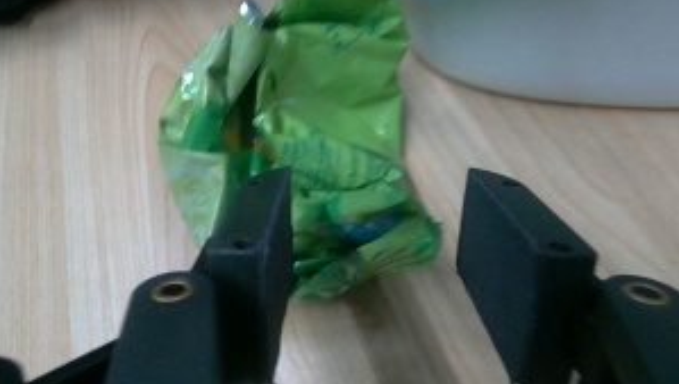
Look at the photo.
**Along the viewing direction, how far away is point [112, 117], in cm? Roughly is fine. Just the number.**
21

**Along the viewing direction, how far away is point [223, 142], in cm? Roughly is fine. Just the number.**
14

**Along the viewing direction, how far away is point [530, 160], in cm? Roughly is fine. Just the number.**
17

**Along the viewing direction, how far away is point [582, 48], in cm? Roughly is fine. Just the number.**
15

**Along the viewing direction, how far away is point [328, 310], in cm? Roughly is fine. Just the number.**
15

